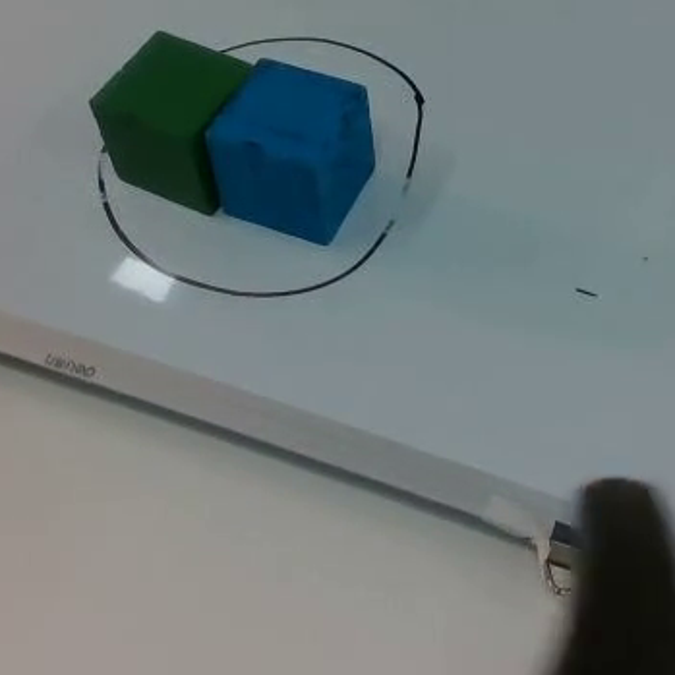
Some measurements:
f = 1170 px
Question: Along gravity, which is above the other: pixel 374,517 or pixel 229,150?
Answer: pixel 229,150

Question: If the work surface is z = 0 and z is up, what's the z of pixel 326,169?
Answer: ~4.6 centimetres

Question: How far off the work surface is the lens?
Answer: ~37.0 centimetres

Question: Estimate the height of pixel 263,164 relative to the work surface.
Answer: ~4.8 centimetres

